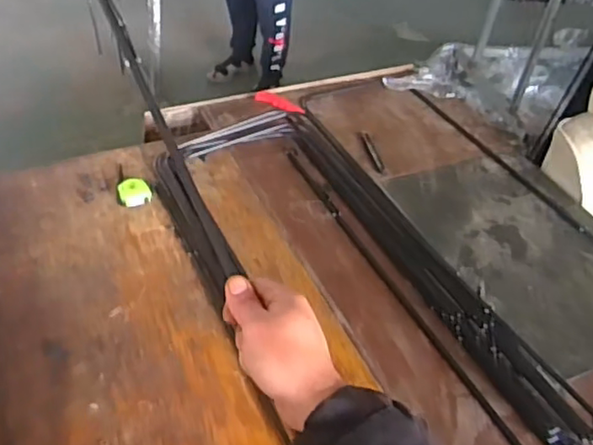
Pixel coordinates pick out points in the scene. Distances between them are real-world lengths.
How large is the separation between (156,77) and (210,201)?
1670mm

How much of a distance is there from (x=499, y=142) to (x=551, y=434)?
800 millimetres

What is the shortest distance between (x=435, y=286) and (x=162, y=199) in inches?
22.23

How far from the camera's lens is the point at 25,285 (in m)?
1.093

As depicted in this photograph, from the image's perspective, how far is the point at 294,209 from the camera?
4.317 ft

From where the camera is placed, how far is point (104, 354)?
3.302 feet

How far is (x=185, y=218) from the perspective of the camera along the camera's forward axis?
1.244 metres

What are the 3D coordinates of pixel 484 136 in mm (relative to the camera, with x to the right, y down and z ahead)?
(464, -213, 1591)

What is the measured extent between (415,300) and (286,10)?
1.872 m

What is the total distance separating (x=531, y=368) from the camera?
103.5cm

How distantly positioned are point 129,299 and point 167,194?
0.267 m

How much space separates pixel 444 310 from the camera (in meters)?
1.127

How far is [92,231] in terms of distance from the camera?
120.1 centimetres

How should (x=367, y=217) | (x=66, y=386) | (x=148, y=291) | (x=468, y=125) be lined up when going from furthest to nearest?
(x=468, y=125)
(x=367, y=217)
(x=148, y=291)
(x=66, y=386)

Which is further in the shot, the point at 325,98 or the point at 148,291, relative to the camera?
the point at 325,98

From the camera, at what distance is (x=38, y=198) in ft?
4.046

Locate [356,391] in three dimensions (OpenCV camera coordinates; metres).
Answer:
(0.046, 0.131, 0.485)

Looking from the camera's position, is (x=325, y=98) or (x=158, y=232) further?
(x=325, y=98)

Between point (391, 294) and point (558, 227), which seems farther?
point (558, 227)

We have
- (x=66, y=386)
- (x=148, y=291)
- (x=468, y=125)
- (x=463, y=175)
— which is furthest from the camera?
(x=468, y=125)

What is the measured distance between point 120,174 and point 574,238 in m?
0.960

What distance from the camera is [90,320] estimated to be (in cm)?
105.4

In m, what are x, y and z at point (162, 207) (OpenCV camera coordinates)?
(-0.274, -0.030, 1.254)
